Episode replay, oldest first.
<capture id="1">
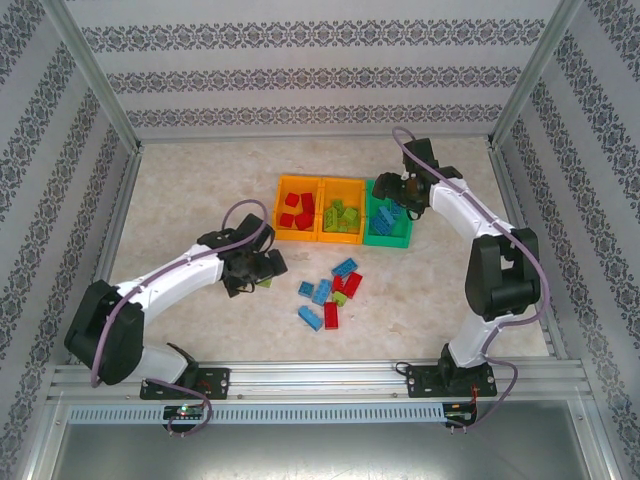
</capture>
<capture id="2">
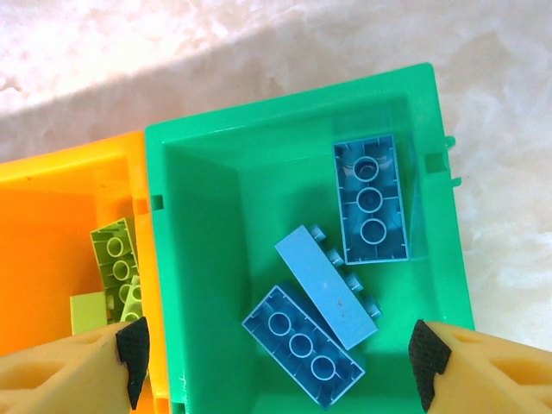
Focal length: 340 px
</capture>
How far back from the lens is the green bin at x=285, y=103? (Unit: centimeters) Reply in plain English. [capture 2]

The green bin at x=285, y=103 sits about 13.2 centimeters away.

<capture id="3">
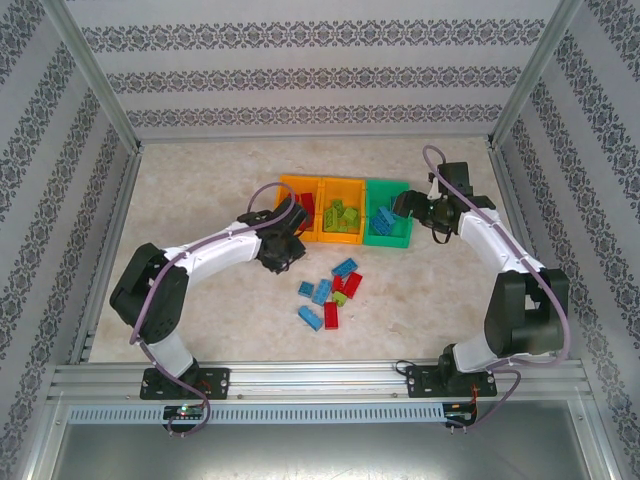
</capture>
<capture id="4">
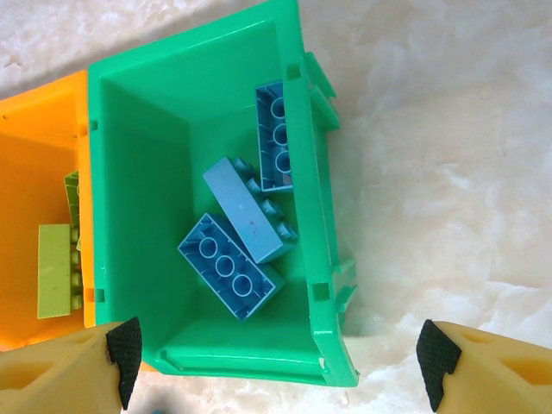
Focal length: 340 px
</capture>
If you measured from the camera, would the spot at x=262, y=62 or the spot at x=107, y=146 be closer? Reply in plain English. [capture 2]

The spot at x=107, y=146 is the nearer one.

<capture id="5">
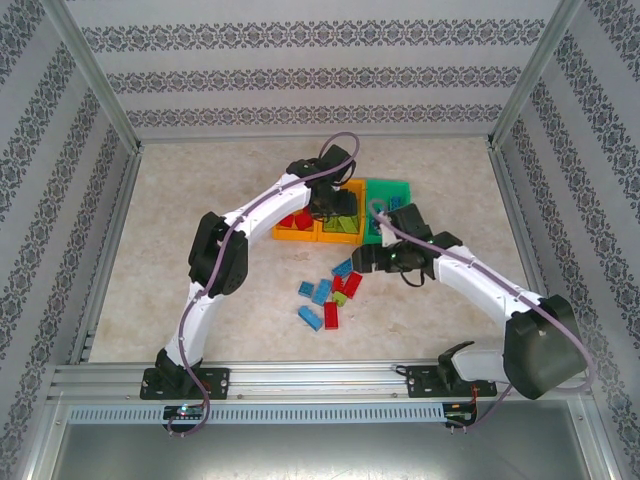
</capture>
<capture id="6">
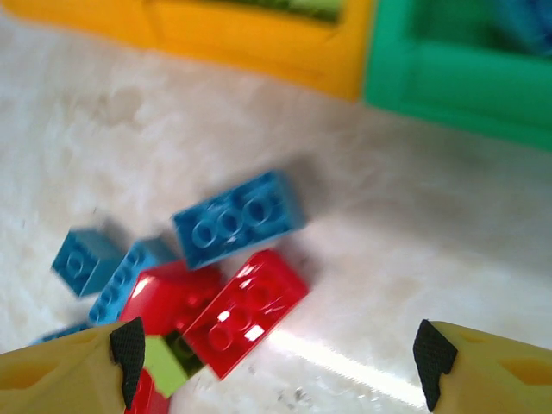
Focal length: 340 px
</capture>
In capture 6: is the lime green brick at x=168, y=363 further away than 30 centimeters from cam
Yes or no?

no

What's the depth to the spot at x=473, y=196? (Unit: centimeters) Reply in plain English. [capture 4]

Approximately 18.2 centimeters.

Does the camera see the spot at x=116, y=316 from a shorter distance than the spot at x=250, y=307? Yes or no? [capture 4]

yes

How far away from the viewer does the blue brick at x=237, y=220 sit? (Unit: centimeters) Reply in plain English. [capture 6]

That's 16.9 centimeters.

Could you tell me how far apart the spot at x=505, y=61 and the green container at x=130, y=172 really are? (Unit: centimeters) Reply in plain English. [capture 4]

It's about 21.4 centimeters.

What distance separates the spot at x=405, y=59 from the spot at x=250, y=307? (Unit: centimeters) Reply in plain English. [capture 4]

About 17.4 centimeters.

